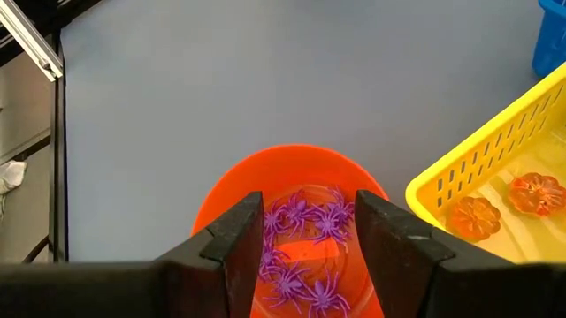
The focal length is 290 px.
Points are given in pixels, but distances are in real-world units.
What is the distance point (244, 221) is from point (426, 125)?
0.16 m

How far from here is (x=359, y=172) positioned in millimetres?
154

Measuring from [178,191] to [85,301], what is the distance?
0.712 ft

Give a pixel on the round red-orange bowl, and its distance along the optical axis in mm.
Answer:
(222,199), 183 mm

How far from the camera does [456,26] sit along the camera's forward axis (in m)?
0.21

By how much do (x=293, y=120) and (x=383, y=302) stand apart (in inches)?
6.39

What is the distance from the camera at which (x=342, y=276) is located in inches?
6.78

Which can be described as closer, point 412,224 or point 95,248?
point 412,224

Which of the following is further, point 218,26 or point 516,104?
point 218,26

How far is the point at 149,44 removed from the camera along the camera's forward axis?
0.34m

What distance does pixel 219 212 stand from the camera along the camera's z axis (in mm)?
184

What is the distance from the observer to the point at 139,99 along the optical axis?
307 mm

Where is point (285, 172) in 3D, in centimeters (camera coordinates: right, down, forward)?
(0.3, 0.8, 18.9)

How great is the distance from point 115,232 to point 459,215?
0.867ft

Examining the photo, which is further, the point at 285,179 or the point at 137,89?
the point at 137,89

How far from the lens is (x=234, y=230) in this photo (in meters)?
0.07

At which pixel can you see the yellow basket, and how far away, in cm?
[495,159], 15.7 cm

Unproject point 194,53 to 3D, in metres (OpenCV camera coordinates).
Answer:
(-0.092, -0.113, 0.303)

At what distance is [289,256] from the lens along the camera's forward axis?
18.7 cm
